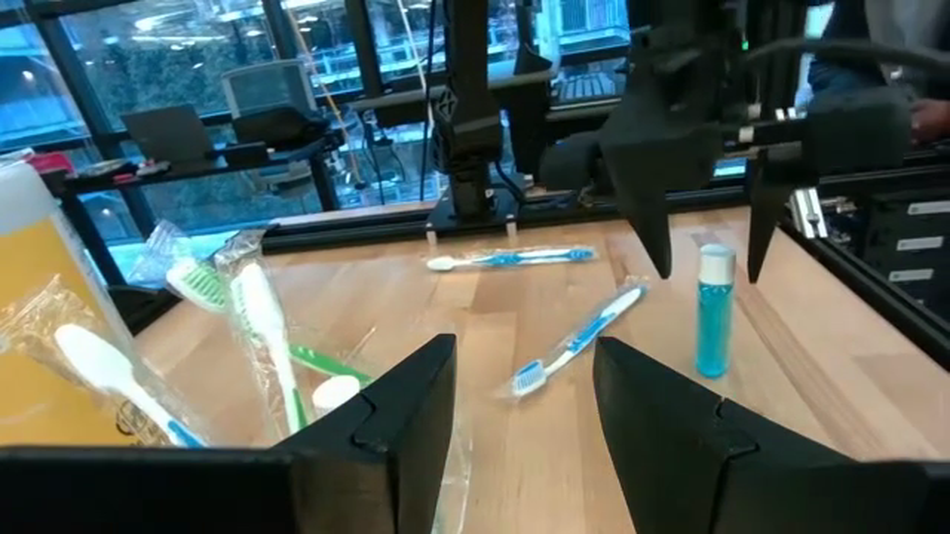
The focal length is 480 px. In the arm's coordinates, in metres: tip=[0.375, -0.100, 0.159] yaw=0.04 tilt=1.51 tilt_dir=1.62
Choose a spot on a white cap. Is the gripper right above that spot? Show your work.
White cap: pixel (717, 266)
Going straight down, the gripper lands: below the image
Error right in the image ≈ 0.132 m
Error up in the image ≈ 0.187 m
Image right, in the arm's axes = (cos(yaw), sin(yaw)) = (cos(0.04), sin(0.04)) = (0.999, 0.040)
Image up, in the arm's axes = (-sin(yaw), cos(yaw)) = (-0.040, 0.999)
Move = error right * image right + error up * image up = 0.132 * (0.999, 0.040) + 0.187 * (-0.040, 0.999) = (0.124, 0.192) m
Target = tip + move = (0.375, -0.100) + (0.124, 0.192) = (0.499, 0.092) m
Length of the move = sqrt(0.124^2 + 0.192^2) = 0.229 m
Lined up (within 0.02 m)? 0.229 >= 0.02, so no
